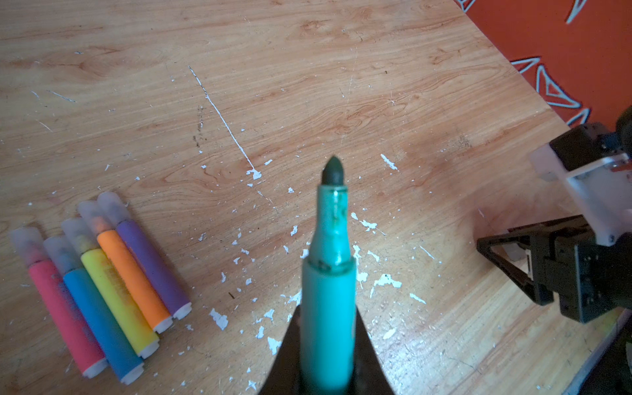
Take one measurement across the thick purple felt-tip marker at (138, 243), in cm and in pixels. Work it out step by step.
Real size ≈ 13.6 cm
Endpoints: (105, 192), (185, 315)
Apparent size = √((185 - 105)² + (315 - 192)²) = 147 px
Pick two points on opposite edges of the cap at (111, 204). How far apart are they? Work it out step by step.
Real size ≈ 3.4 cm
Endpoints: (103, 192), (122, 221)
Apparent size = √((122 - 103)² + (221 - 192)²) = 35 px
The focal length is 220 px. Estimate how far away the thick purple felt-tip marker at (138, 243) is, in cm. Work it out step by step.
Depth = focal length × real size / apparent size = 220 × 13.6 / 147 = 20.4 cm
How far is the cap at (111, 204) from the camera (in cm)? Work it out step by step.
Depth = focal length × real size / apparent size = 220 × 3.4 / 35 = 21.4 cm
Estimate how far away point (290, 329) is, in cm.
7.6
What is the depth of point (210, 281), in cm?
21.2
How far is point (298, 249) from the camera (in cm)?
23.8
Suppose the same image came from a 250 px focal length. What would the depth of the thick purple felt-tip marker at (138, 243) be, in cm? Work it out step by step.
Depth = focal length × real size / apparent size = 250 × 13.6 / 147 = 23.1 cm
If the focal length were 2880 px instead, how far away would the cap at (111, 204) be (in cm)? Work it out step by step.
Depth = focal length × real size / apparent size = 2880 × 3.4 / 35 = 279.8 cm
